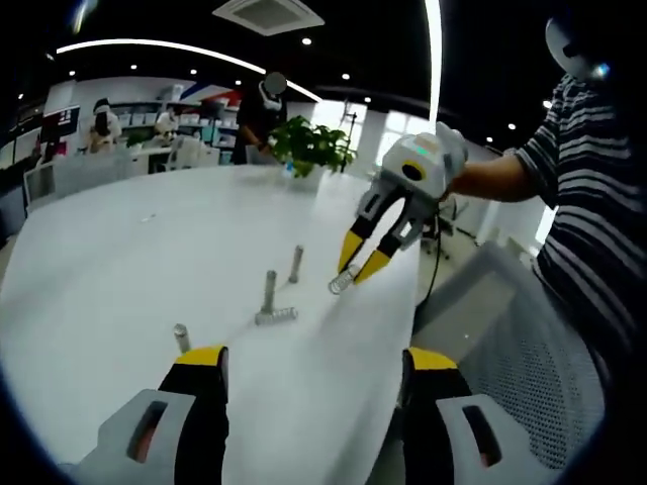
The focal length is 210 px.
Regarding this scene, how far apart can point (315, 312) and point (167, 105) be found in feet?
17.42

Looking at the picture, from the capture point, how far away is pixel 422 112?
3.67 m

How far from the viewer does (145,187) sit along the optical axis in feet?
1.97

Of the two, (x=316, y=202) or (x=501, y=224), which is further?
(x=501, y=224)

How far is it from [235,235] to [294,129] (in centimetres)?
62.8

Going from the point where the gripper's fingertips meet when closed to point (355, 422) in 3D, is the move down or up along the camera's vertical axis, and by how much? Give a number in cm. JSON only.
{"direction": "down", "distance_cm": 9.6}

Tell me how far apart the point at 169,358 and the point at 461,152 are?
0.35m

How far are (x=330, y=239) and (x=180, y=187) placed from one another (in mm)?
607

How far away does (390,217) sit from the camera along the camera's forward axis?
820 millimetres

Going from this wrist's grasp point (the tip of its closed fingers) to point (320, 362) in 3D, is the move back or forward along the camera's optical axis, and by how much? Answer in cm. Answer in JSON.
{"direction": "forward", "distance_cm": 8.9}

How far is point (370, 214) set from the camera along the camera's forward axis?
23.9 cm

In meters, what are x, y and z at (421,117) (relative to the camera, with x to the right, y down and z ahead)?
(2.264, -3.026, 3.793)

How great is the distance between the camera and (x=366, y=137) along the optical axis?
14.750 feet

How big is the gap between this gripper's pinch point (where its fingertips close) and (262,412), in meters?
0.10

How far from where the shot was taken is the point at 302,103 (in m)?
4.70

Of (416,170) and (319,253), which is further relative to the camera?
(319,253)

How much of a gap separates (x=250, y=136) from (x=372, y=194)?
1.46 metres

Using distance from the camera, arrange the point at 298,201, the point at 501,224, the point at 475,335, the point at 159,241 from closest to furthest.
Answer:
the point at 475,335, the point at 159,241, the point at 298,201, the point at 501,224

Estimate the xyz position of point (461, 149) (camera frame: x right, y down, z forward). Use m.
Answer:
(0.138, -0.101, 0.161)

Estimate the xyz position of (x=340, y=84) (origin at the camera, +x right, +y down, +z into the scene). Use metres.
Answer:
(0.430, -3.808, 3.800)

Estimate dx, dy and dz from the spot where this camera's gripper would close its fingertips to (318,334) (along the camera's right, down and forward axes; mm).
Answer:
(-6, 41, 124)

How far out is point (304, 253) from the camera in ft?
1.35

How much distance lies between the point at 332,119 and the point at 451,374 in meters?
5.66

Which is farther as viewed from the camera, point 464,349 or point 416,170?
point 464,349

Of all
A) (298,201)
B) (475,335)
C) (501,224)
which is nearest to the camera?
(475,335)

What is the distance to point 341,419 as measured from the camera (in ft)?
0.48

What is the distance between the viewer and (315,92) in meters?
4.31
